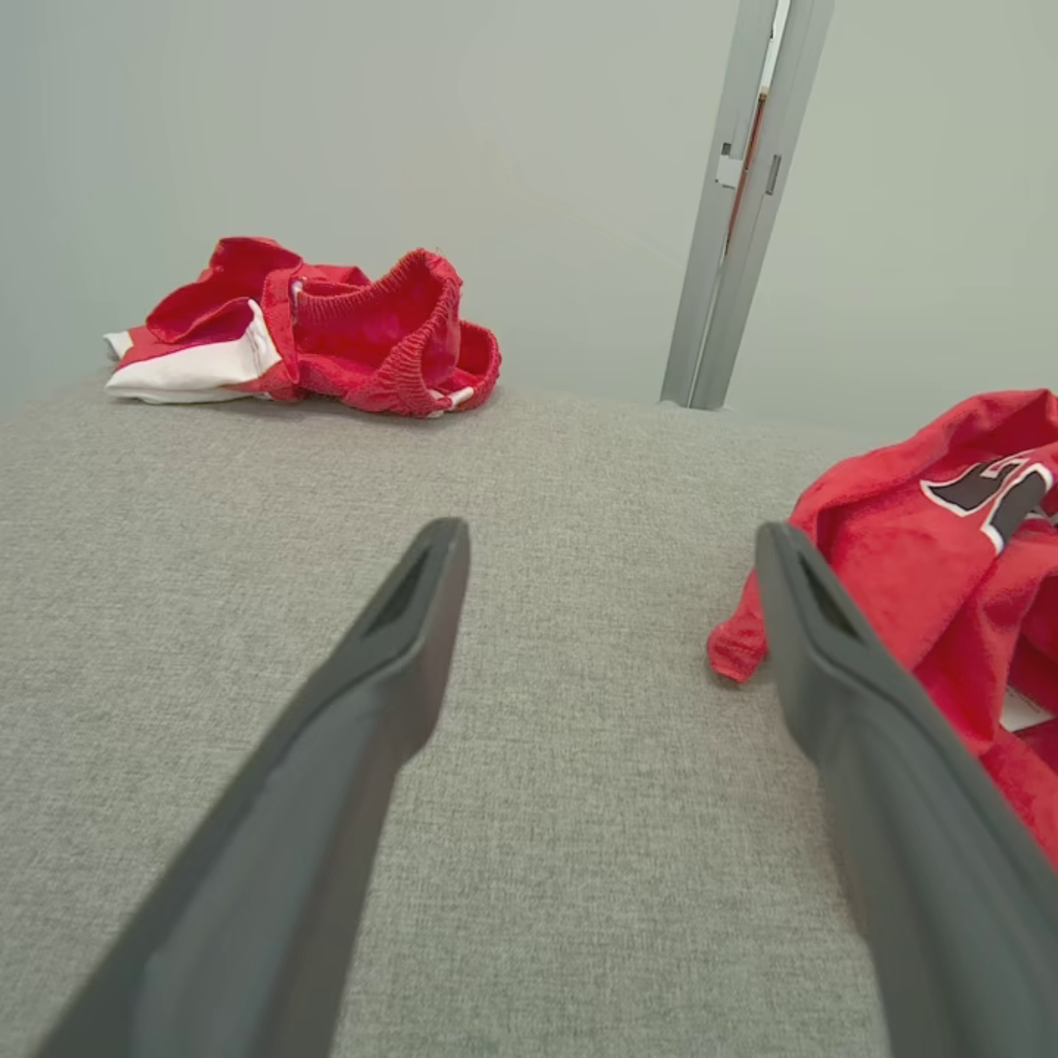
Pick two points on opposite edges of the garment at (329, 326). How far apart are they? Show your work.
Actual size ~ 19.1 cm
Edge pixels: (148, 317), (493, 335)
Size in pixels = sqrt((493 - 148)**2 + (335 - 317)**2) = 345 px
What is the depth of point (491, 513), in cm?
32.2
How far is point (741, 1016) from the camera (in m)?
0.171
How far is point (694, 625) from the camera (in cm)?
27.6
